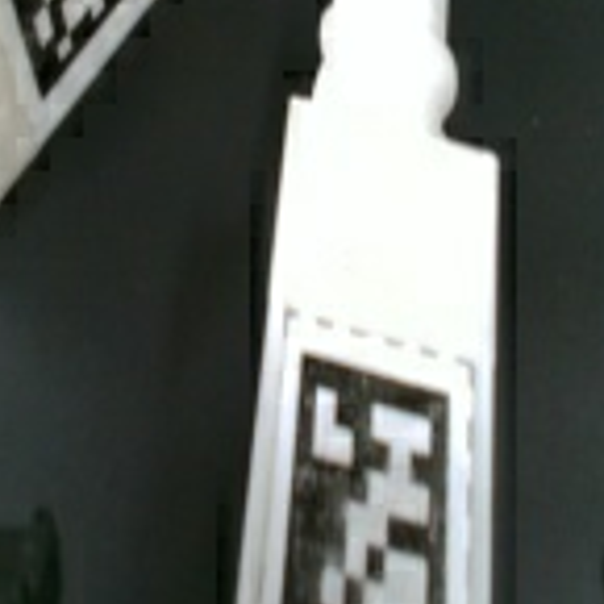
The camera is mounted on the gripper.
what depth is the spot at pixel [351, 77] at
4.0 in, roughly.
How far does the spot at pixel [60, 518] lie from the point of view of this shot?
The depth is 4.2 in.
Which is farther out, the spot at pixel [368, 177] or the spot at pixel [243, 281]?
The spot at pixel [243, 281] is deeper.
